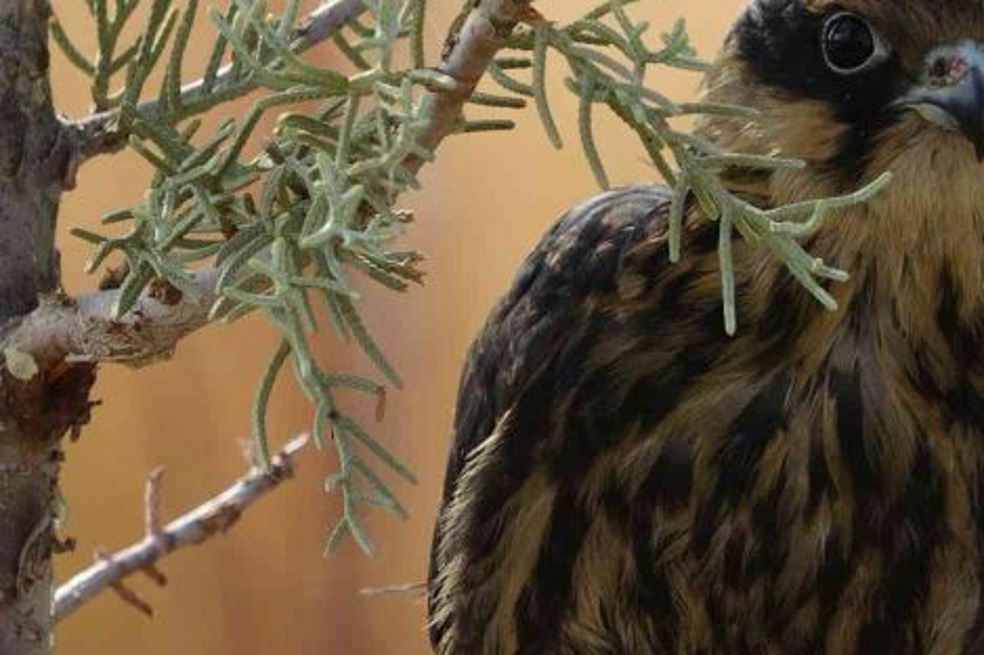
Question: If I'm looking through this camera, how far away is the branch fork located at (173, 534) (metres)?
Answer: 0.460 m

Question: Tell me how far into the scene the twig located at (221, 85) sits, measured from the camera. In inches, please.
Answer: 15.3 in

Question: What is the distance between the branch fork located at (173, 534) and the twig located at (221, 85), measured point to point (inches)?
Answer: 3.8 in

